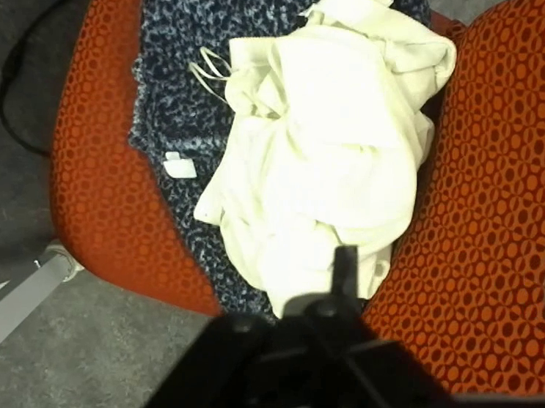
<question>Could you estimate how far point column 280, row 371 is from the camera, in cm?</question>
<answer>~11.6 cm</answer>
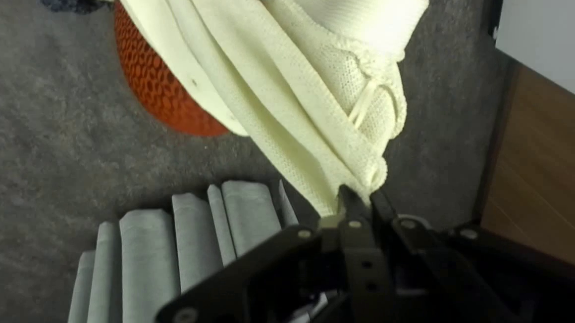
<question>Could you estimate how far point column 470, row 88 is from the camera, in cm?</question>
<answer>~170.6 cm</answer>
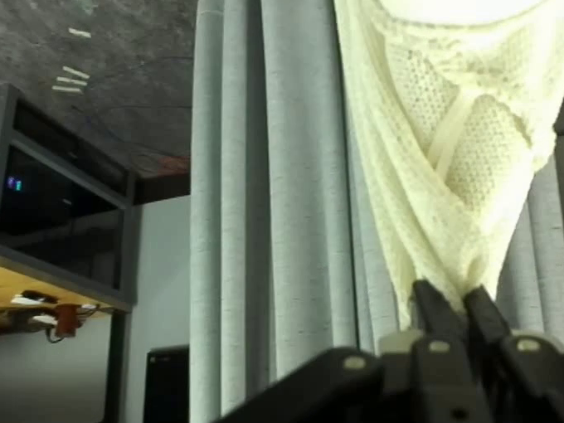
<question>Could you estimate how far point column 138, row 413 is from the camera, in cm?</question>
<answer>~285.7 cm</answer>
